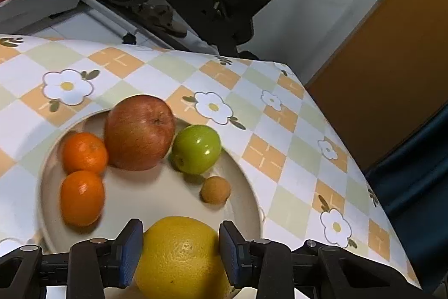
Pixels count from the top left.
I need the exercise bike at (234, 11) at the red apple at (140, 131). Do I move it left or right in the picture?

Left

Picture-wise, is the exercise bike at (234, 11) up or down from the green apple at (196, 149)?

Up

Which way must the cream plate at (242, 206) move to reach the red apple at (140, 131), left or right?

Left

Check this for me: is the small tan fruit at (215, 189) narrower than 1.1 cm? (yes/no)

No

left or right: which way does the red apple at (140, 131) go to reach the small tan fruit at (215, 189)?

Right

From the big yellow lemon at (182, 265), in which camera directions and by how much does the exercise bike at (234, 11) lie? Left/right, up/down, forward/back please. No need to be exact.

Right: 20 cm, then up: 56 cm, then forward: 91 cm

